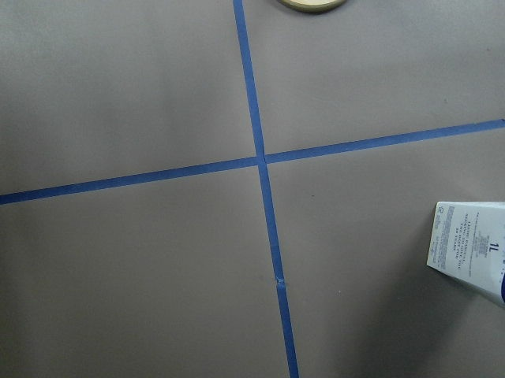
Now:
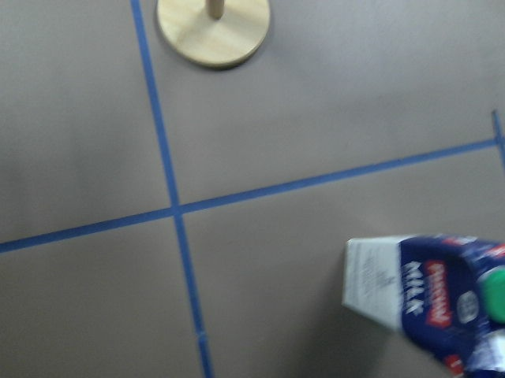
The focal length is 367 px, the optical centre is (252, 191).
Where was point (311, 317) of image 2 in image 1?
[390, 276]
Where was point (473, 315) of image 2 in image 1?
out of view
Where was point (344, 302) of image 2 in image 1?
[427, 264]
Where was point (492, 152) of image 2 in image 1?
out of view
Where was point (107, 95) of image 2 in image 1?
[198, 38]
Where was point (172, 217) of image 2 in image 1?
[257, 166]
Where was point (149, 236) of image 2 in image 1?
[234, 184]
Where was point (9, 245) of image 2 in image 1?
[103, 183]
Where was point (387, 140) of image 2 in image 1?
[492, 97]
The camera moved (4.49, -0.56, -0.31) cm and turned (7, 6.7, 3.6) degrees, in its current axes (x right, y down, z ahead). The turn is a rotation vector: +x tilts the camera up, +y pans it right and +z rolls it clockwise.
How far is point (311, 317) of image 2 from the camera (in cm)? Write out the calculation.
Same point in image 1: (390, 276)
Lens distortion: small
Corrected for the turn = (390, 276) rotated by (-7, -6.7, -3.6) degrees = (353, 313)
Shift in x = 353 - 311 = 42 px
Pixels from centre = 353 - 252 = 101 px
Depth = (focal length × move right - pixels from centre × move ahead) / shift = (367 × 4.49 - 101 × (-0.31)) / 42 = (1647.83 - (-31.31)) / 42 = 1679.14 / 42 = 40.0 cm
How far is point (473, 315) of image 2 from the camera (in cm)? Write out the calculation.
Same point in image 1: out of view, so can't triangulate
Depth ≈ 23.5 cm
